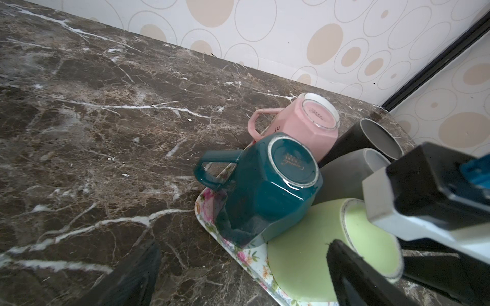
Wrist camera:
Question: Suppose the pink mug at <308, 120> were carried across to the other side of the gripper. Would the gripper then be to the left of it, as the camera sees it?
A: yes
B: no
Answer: B

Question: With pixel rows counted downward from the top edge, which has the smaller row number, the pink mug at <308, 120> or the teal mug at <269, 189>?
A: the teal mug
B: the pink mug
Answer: B

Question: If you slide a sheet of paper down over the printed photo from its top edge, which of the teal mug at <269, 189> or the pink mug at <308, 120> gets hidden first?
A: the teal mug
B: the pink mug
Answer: B

